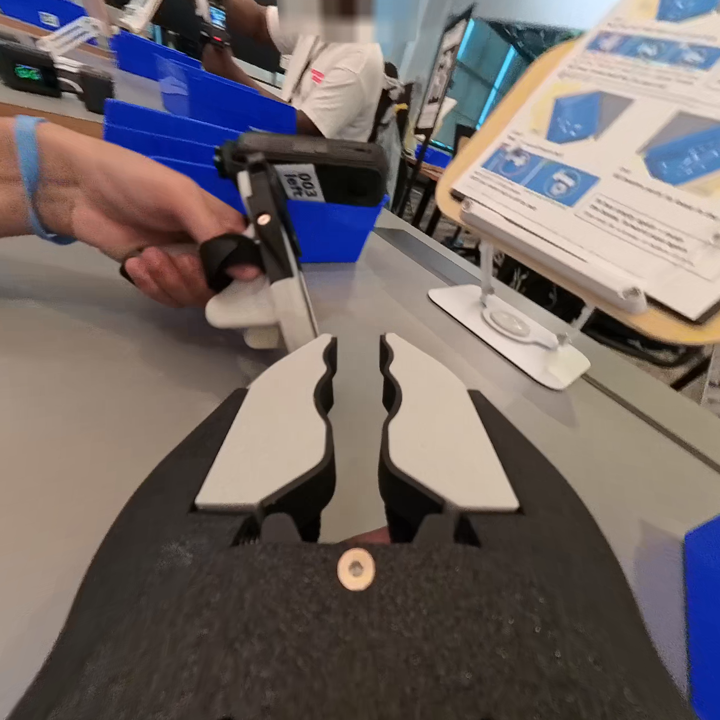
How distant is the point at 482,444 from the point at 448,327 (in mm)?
347

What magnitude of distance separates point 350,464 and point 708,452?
0.45m

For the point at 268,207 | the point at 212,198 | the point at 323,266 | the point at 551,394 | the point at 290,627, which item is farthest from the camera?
the point at 323,266

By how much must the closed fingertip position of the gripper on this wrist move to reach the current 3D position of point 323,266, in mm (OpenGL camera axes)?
(-52, 125, -289)

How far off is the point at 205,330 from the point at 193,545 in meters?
0.24

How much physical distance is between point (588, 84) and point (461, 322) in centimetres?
28.6

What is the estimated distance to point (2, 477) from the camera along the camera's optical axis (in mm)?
145

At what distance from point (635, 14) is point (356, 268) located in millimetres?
402

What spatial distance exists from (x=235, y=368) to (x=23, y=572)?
14.7 cm

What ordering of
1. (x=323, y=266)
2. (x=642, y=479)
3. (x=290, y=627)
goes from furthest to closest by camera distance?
(x=323, y=266)
(x=642, y=479)
(x=290, y=627)

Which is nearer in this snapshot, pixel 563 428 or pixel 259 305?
pixel 259 305

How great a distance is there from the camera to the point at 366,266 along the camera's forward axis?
1.568 ft

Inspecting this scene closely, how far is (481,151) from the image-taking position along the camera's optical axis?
37.9 cm

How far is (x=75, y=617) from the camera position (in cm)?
4.7

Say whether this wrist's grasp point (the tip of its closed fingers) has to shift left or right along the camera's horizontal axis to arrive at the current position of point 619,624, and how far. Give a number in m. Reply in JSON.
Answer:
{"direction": "right", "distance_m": 0.040}

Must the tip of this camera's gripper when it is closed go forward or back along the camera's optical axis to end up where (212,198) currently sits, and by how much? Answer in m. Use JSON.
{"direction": "forward", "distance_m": 0.068}

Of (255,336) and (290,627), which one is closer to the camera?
(290,627)

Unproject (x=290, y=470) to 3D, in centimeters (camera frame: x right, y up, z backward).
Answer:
(-1.6, -2.5, -6.9)

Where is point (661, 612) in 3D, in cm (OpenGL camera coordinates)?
(19.2, -16.1, -19.2)

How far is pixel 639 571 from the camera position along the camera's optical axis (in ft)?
0.69

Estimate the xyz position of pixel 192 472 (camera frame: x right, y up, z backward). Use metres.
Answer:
(-0.038, -0.026, -0.069)

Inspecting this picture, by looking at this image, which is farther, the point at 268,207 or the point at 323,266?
the point at 323,266

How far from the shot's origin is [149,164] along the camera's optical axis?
18.1 centimetres

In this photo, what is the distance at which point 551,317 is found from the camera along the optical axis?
0.56 meters

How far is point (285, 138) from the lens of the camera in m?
0.22

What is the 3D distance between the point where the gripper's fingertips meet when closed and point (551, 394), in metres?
0.31

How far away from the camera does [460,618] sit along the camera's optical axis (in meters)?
0.04
